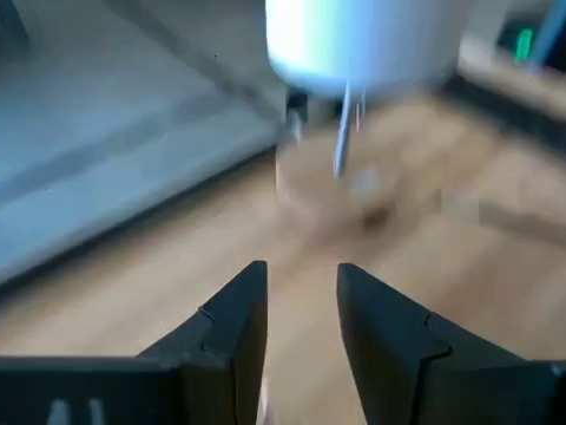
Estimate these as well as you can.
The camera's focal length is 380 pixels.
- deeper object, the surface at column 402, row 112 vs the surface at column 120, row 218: the surface at column 402, row 112
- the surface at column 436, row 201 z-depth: 440 mm
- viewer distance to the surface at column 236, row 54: 2435 mm
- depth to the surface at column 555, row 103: 553 mm
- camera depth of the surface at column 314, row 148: 448 mm
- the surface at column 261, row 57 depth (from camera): 2416 mm
